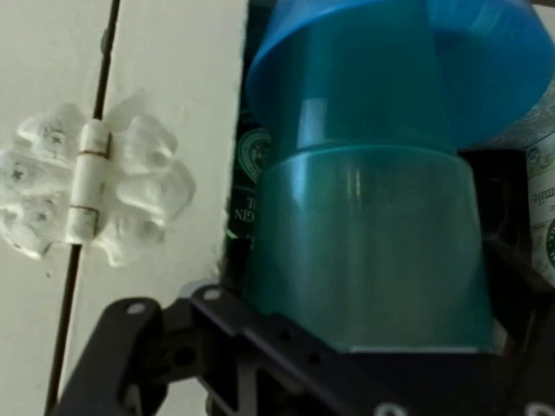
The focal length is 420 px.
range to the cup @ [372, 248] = 123 millimetres
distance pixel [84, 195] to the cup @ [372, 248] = 89 millimetres
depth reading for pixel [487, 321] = 130 millimetres
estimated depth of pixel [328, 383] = 76 millimetres
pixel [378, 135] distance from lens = 133 millimetres
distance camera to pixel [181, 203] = 140 millimetres
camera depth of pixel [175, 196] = 140 millimetres
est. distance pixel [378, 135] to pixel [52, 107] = 106 millimetres
